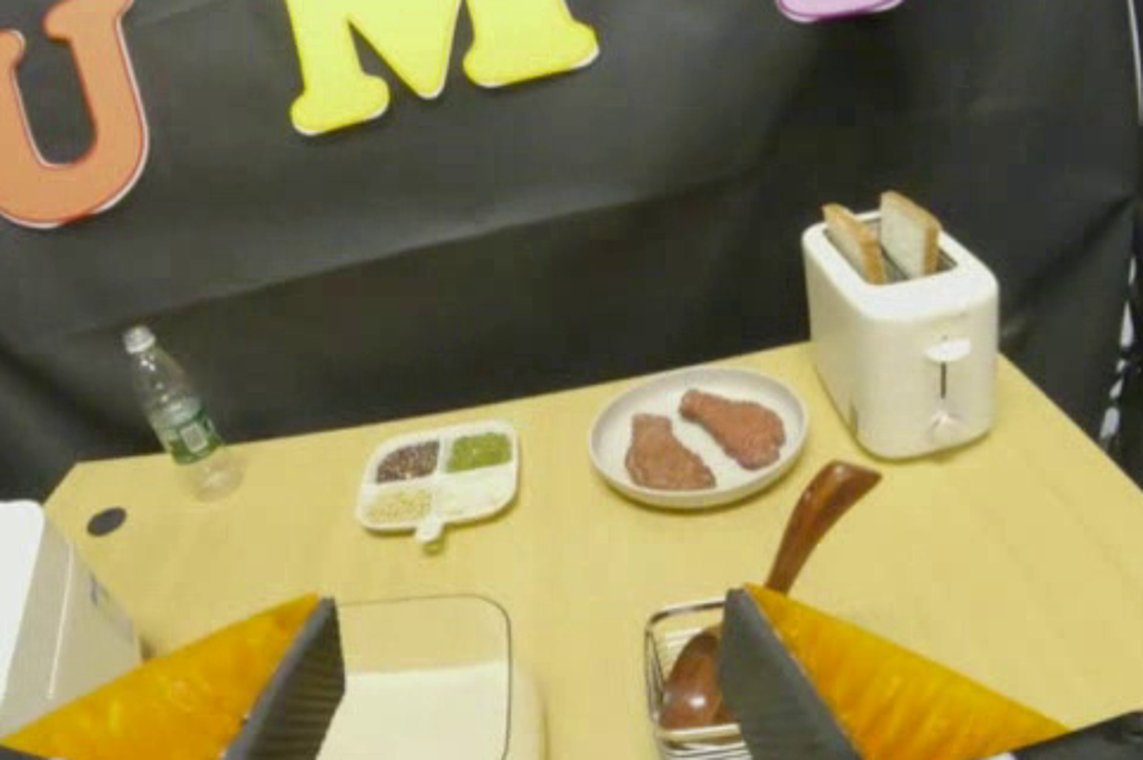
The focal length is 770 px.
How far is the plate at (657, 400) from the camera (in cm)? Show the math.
Actual size ≈ 20.0 cm
Opposite edges: (590, 438), (804, 438)
Apparent size = 804 − 590 = 214 px
Depth = focal length × actual size ÷ apparent size = 770 × 20.0 ÷ 214 = 72.0 cm
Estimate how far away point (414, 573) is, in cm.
61.3
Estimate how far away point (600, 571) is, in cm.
56.8
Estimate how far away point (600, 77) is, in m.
0.82
